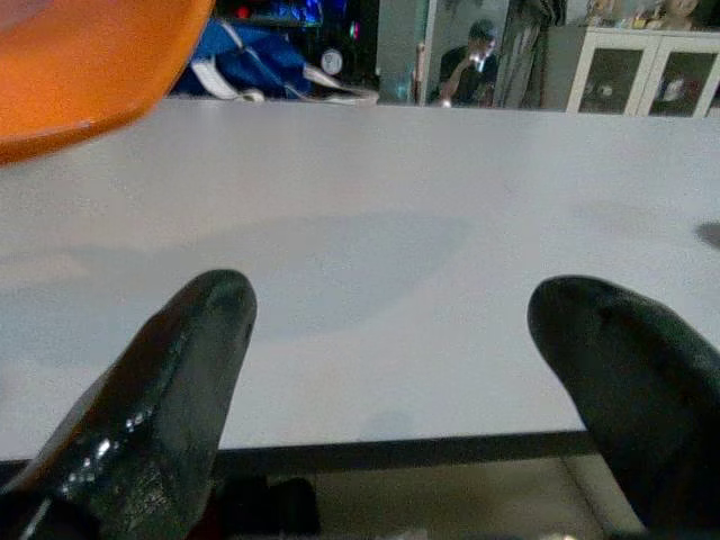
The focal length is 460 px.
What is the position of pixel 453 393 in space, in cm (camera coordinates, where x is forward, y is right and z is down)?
(18.2, 3.8, 5.1)

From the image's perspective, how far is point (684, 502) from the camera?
64 millimetres

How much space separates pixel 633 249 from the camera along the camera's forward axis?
12.33 inches

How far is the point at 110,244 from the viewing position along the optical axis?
10.74 inches

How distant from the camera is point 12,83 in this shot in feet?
0.458

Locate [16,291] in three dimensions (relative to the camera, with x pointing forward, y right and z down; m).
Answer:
(0.224, -0.170, 0.013)

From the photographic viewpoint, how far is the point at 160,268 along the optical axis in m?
0.250

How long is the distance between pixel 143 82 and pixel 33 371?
0.126 meters

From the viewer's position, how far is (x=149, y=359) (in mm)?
65

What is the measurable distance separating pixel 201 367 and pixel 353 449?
109 millimetres

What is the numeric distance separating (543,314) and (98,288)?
0.712ft

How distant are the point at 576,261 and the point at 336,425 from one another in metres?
0.204

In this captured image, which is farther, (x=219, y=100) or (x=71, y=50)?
(x=219, y=100)

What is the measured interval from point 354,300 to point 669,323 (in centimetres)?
17.0

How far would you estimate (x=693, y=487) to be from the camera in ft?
0.206

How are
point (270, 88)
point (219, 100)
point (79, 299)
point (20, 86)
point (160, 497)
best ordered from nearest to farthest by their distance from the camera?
point (160, 497), point (20, 86), point (79, 299), point (219, 100), point (270, 88)

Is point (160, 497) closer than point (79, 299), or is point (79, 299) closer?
point (160, 497)

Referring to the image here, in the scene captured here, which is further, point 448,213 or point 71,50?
point 448,213

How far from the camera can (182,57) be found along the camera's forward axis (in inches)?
5.25

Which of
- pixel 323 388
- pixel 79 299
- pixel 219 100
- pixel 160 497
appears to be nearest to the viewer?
pixel 160 497

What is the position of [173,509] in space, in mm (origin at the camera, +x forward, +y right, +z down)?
(65, -27, 35)

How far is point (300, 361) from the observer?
19.3cm
